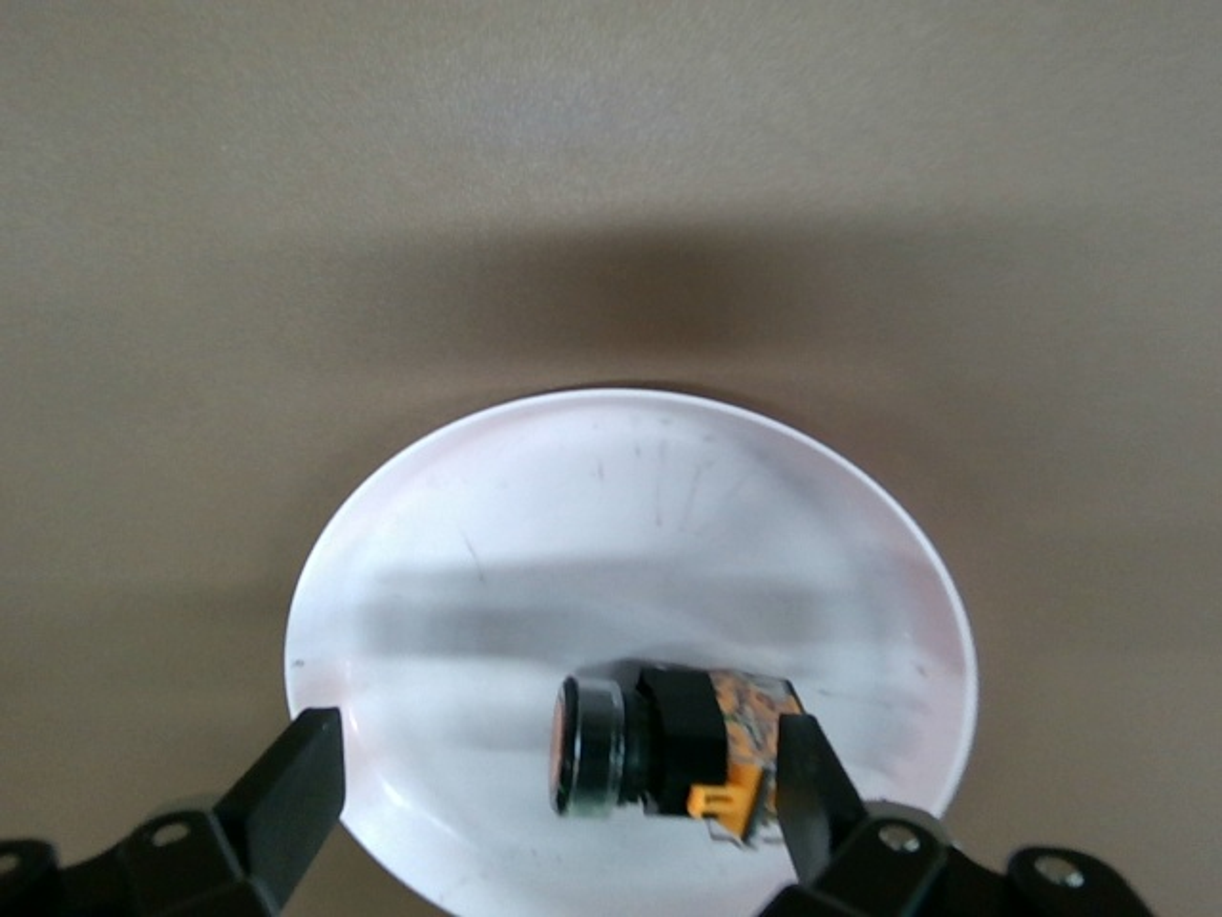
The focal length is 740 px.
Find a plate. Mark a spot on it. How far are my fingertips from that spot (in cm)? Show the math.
Where the fingertips would meet: pixel (566, 731), depth: about 16.4 cm
Plate: pixel (554, 535), depth: about 20.0 cm
Ahead = object depth - fingertip depth = 20.0 - 16.4 = 3.6 cm
Right of the fingertips: about -0.6 cm
Down from the fingertips: about -4.0 cm
Total distance = sqrt(ahead^2 + right^2 + down^2) = sqrt(3.6^2 + (-0.6)^2 + (-4.0)^2) = 5.4 cm
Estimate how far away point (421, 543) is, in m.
0.202
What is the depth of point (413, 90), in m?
0.168
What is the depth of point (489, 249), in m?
0.179
